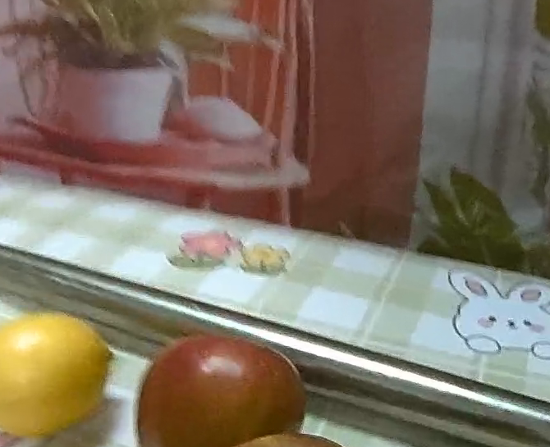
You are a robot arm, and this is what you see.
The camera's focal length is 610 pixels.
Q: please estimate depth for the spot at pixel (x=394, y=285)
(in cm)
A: 37.7cm
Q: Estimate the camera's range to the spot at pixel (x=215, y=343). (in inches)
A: 9.1in
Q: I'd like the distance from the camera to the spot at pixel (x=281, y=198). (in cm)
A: 65.4cm
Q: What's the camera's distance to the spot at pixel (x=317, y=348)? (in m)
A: 0.274m
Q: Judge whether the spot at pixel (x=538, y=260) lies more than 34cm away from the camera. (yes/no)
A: yes
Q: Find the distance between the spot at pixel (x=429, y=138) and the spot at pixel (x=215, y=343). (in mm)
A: 408mm
